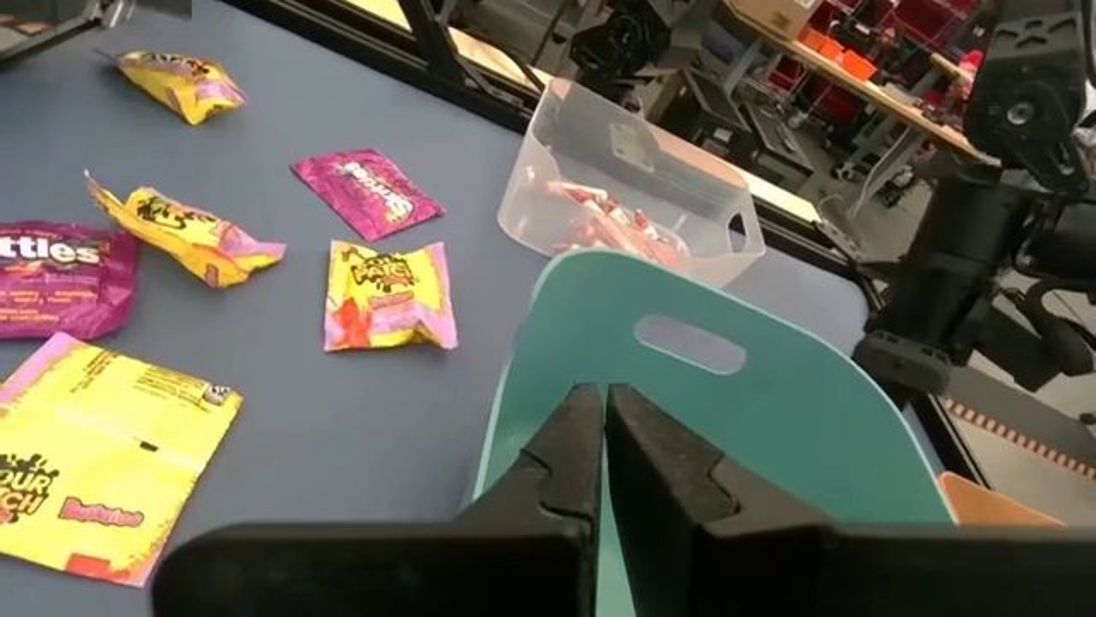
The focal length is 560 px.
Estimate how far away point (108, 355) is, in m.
0.23
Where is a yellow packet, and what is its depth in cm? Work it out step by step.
Position in the image: (115, 422)
Opposite edges: (63, 570), (133, 358)
Apparent size = √((133 - 63)² + (570 - 358)²) = 223 px
Actual size ≈ 8.2 cm
Distance = focal length × actual size / apparent size = 560 × 8.2 / 223 = 20.6 cm
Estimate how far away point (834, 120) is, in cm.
395.4
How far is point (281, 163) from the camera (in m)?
0.36
